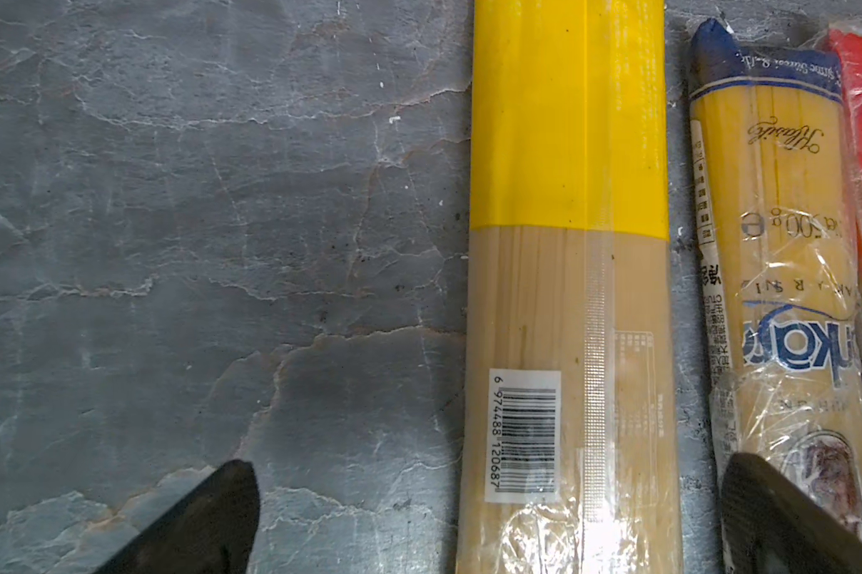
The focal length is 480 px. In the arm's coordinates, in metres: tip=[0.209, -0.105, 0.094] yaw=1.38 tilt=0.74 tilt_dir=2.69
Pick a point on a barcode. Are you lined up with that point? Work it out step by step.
Barcode: pixel (524, 393)
Going straight down, the gripper lands at: (433, 427)
Offset right in the picture ≈ 0.026 m
Offset up in the picture ≈ 0.012 m
Picture right, in the arm's axes = (cos(yaw), sin(yaw)) = (cos(1.38), sin(1.38)) = (0.190, 0.982)
Picture up, in the arm's axes = (-sin(yaw), cos(yaw)) = (-0.982, 0.190)
Move = offset right × picture right + offset up × picture up = 0.026 × (0.190, 0.982) + 0.012 × (-0.982, 0.190) = (-0.007, 0.028) m
Target = tip + move = (0.209, -0.105) + (-0.007, 0.028) = (0.202, -0.077) m
Length of the move = √((-0.007)² + 0.028²) = 0.029 m
Lined up (within 0.02 m)? 0.029 ≥ 0.02, so no
